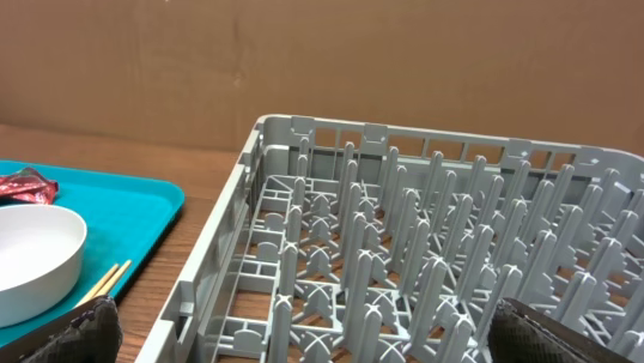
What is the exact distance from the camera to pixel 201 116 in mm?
607

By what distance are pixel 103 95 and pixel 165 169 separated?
177 mm

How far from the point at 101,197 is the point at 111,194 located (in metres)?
0.013

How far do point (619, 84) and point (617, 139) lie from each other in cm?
8.4

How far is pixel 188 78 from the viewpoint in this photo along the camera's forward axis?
0.580m

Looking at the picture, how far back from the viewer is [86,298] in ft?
1.038

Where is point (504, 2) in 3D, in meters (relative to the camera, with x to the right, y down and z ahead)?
(0.241, -0.236, 0.519)

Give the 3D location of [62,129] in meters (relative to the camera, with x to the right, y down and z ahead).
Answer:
(-0.440, -0.087, 0.632)

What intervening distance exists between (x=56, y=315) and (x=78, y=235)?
0.068m

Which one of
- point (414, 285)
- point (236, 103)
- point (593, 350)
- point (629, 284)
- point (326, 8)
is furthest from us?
point (236, 103)

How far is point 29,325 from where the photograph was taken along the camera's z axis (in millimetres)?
287

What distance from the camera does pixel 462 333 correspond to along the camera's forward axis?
22.7 cm

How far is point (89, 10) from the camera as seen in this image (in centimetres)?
54.1

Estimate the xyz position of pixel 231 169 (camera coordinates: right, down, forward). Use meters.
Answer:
(-0.135, -0.018, 0.575)

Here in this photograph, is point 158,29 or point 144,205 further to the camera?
point 158,29

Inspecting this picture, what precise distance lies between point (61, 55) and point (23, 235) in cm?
35.9

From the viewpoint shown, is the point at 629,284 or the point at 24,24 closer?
the point at 629,284

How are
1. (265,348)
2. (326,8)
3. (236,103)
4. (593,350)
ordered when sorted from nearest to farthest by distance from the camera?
(593,350) < (265,348) < (326,8) < (236,103)

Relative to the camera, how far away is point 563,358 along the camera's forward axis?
0.072m

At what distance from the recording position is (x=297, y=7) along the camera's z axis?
0.530 metres

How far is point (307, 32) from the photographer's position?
544 mm

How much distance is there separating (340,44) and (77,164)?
41.2 cm

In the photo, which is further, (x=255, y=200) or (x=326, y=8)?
(x=326, y=8)
